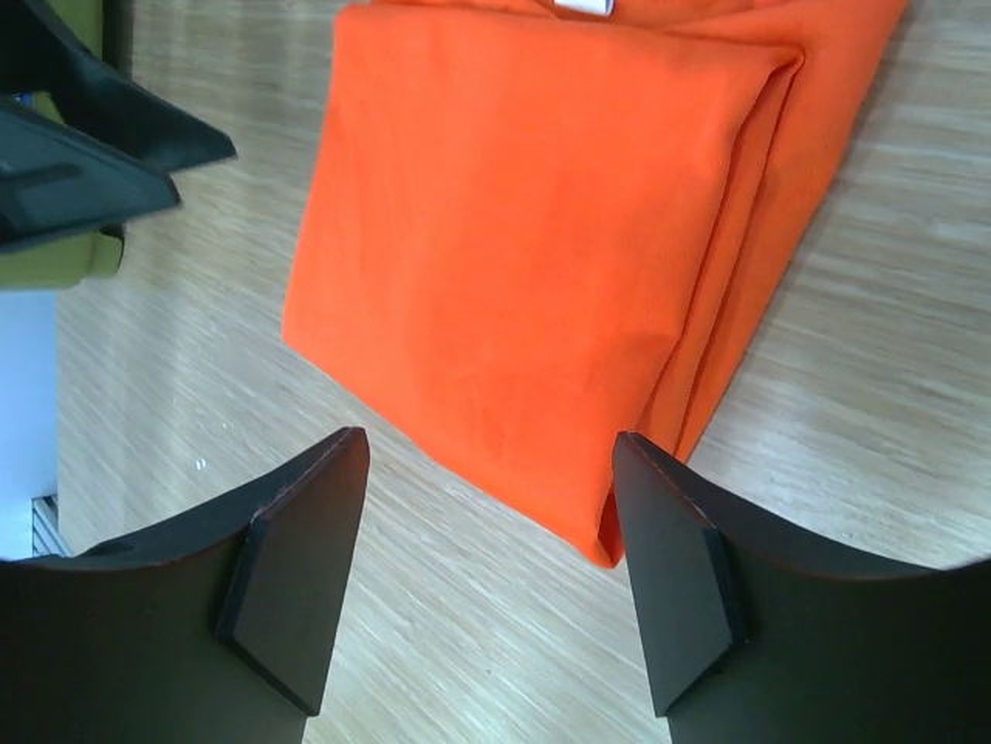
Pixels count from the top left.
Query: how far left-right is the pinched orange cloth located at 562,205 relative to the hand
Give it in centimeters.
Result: right: 2.6 cm
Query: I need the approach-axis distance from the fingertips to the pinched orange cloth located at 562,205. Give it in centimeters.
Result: 10.2 cm
